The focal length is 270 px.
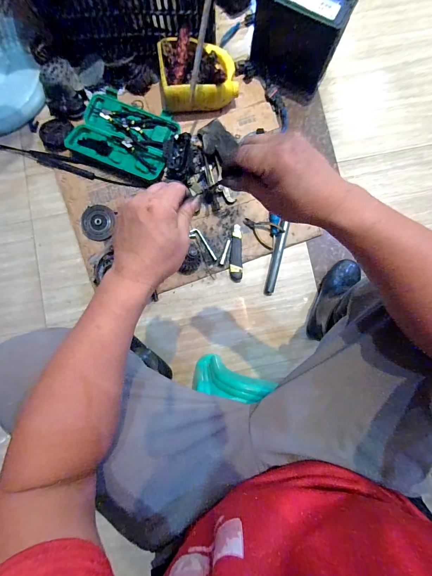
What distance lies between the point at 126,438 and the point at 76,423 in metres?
0.113

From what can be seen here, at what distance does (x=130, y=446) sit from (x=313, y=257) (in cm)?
68.0

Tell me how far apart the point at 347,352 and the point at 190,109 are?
80.2 centimetres

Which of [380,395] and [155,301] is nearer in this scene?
[380,395]

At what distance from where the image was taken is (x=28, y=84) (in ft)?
2.845

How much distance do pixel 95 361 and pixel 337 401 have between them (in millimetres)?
334

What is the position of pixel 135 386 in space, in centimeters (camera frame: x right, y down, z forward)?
(-11.1, 13.7, 38.1)

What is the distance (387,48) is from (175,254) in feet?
3.762

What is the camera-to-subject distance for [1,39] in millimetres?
872

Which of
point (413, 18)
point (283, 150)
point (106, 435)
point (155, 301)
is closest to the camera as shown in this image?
point (283, 150)

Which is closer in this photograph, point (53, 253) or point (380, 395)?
point (380, 395)

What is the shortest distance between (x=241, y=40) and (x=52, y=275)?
3.190 ft

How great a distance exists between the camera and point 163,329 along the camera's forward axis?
804mm

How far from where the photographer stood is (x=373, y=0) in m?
0.949

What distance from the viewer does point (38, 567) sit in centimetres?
19.4

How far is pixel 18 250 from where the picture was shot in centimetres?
84.8

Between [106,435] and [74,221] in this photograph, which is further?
[74,221]

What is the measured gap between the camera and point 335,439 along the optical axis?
39.0 centimetres

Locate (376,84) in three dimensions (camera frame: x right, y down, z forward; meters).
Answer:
(0.543, -0.686, 0.925)

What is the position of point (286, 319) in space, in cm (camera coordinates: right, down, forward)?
(20.9, 9.2, 80.7)

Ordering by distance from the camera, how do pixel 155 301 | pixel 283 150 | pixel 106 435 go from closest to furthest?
1. pixel 283 150
2. pixel 106 435
3. pixel 155 301

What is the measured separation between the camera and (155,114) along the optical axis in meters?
0.851

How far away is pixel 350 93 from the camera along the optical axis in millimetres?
953
